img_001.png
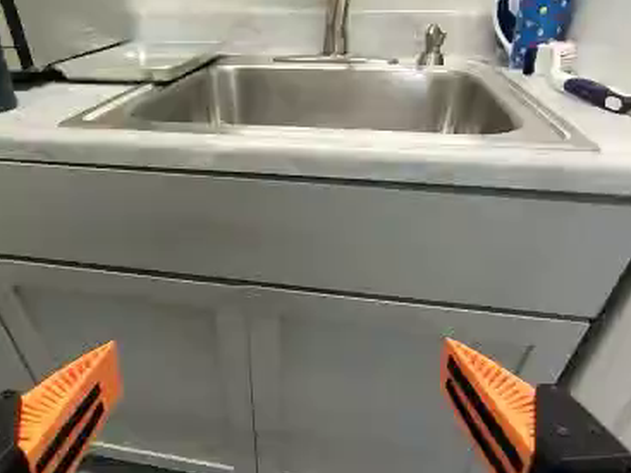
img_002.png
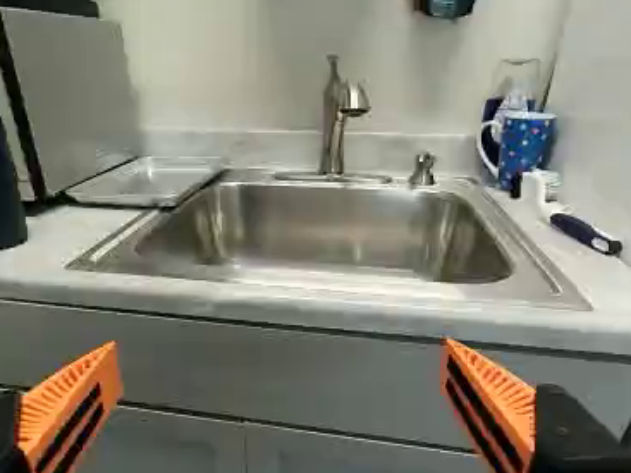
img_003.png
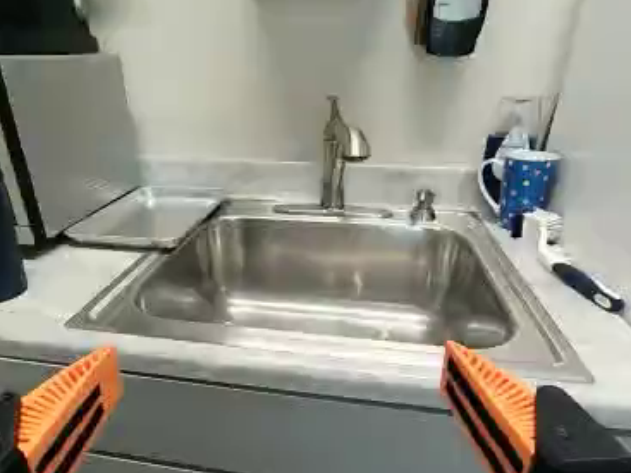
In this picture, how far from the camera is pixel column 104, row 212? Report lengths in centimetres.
Around 84.8 centimeters
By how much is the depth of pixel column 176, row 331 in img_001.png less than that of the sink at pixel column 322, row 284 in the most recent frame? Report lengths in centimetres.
29.4 centimeters
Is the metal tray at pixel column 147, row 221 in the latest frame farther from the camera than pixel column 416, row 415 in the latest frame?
Yes
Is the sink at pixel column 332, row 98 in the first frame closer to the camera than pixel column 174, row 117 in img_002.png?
Yes
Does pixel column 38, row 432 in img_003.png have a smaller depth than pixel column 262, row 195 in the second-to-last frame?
Yes
